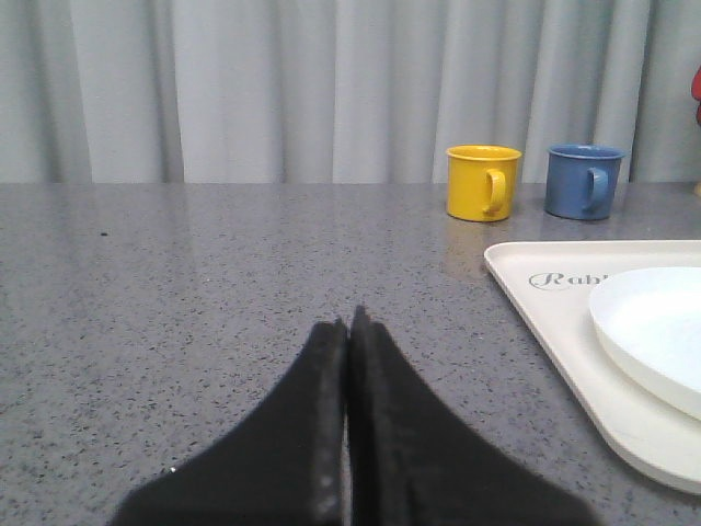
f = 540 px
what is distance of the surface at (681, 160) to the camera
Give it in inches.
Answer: 29.0 in.
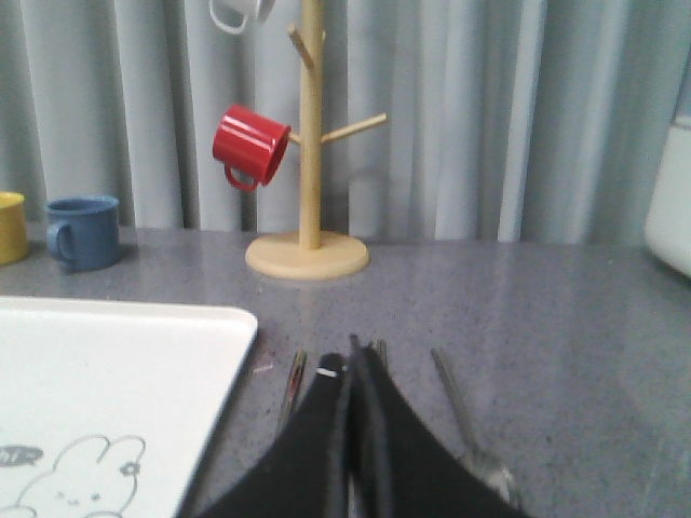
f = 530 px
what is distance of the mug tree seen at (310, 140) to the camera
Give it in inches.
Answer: 23.6 in.
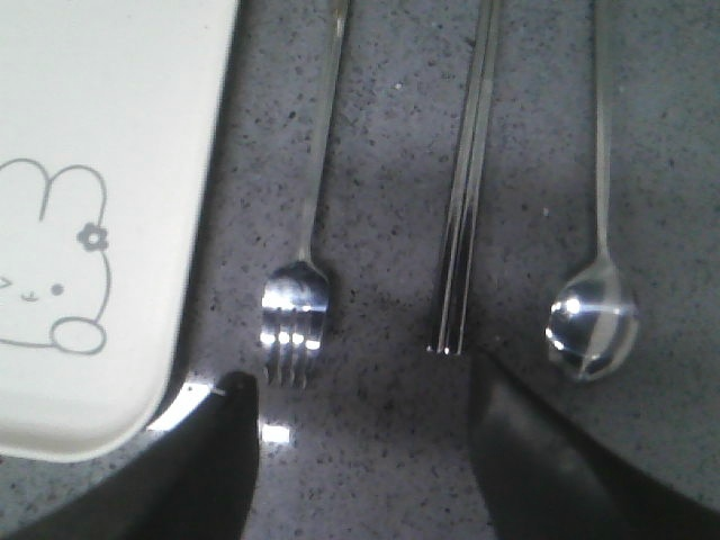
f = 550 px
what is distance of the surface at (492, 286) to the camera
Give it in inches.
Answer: 8.9 in.
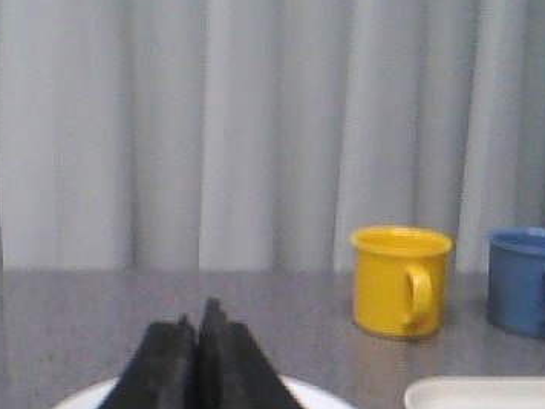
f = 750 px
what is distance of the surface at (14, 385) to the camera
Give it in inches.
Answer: 18.8 in.
